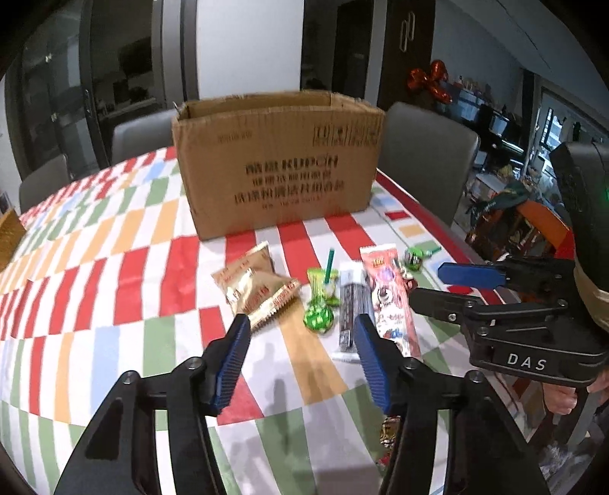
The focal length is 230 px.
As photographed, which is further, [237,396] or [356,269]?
[356,269]

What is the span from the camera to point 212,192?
0.226 meters

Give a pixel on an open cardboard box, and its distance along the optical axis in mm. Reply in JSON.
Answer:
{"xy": [278, 160], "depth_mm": 225}

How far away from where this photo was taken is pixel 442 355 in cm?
17.9

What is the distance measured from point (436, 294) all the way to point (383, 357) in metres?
0.072

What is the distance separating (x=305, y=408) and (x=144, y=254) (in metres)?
0.259

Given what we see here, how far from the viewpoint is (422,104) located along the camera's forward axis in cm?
196.3

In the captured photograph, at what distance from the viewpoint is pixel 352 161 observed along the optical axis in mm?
253

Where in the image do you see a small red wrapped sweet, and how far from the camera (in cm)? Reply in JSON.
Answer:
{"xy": [392, 430], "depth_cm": 12.4}

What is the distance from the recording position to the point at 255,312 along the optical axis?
190 millimetres

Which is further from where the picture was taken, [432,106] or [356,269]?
[432,106]

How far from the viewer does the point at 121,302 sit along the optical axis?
201mm

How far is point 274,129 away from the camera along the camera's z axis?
0.649 feet

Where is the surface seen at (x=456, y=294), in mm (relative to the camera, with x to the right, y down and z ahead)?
(94, 21, 118)

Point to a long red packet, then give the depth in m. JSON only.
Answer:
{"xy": [388, 289], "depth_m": 0.205}

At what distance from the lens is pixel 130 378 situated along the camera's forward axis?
0.197 ft

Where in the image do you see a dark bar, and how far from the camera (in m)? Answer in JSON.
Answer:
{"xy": [352, 305], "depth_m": 0.203}

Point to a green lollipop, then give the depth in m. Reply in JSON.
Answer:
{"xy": [319, 318], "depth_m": 0.188}

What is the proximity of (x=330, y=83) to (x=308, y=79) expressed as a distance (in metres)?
0.422

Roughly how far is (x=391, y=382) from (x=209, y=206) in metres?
0.236

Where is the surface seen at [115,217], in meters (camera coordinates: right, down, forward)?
(-0.325, -0.072, 0.309)
